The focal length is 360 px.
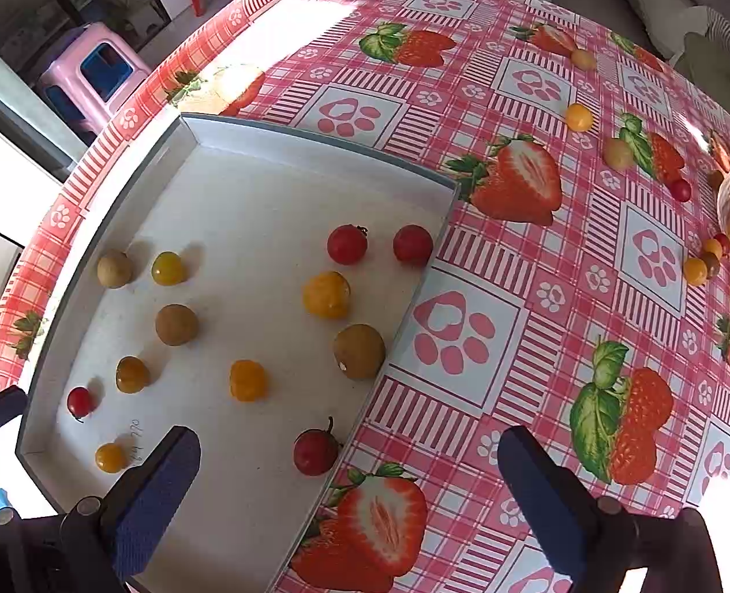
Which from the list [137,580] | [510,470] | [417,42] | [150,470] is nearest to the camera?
[150,470]

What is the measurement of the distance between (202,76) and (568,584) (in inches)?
18.84

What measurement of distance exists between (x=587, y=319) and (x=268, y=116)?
0.273m

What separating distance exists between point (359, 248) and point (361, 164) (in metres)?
0.055

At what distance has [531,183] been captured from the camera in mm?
219

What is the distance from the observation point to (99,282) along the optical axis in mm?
205

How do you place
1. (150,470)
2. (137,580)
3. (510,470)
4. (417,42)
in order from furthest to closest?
(417,42) → (137,580) → (510,470) → (150,470)

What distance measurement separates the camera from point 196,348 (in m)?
0.193

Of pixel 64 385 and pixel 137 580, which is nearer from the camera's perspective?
pixel 137 580

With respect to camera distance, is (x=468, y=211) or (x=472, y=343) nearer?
(x=472, y=343)

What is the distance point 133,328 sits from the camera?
0.200 meters

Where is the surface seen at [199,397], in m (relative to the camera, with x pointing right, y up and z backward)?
(-0.095, -0.057, -0.184)

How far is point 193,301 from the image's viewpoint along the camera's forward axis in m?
0.203

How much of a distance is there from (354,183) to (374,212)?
26 millimetres

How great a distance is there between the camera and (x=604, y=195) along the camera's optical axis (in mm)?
215

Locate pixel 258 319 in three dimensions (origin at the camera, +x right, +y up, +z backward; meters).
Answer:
(-0.061, -0.013, -0.196)

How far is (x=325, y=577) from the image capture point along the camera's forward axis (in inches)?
5.98

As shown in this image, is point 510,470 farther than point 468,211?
No

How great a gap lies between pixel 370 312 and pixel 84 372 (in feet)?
0.685

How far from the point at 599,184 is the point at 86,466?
1.409ft

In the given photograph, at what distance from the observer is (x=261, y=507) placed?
163 mm

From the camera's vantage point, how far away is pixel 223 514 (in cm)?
16.2

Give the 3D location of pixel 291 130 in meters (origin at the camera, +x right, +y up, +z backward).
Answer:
(-0.044, 0.104, -0.201)
